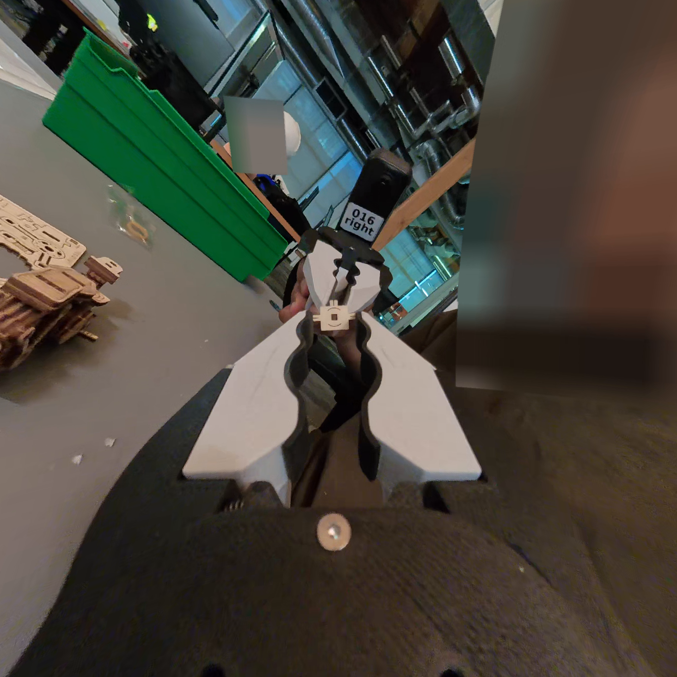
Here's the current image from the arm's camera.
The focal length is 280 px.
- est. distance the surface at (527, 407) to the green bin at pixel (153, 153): 475 millimeters
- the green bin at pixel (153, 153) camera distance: 336 millimeters
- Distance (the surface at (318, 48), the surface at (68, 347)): 5928 millimeters
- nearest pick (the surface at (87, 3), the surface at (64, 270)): The surface at (64, 270)
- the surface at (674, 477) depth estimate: 164 millimeters
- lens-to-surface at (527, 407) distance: 233 millimeters
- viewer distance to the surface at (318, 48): 4218 millimeters
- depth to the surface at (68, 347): 153 millimeters
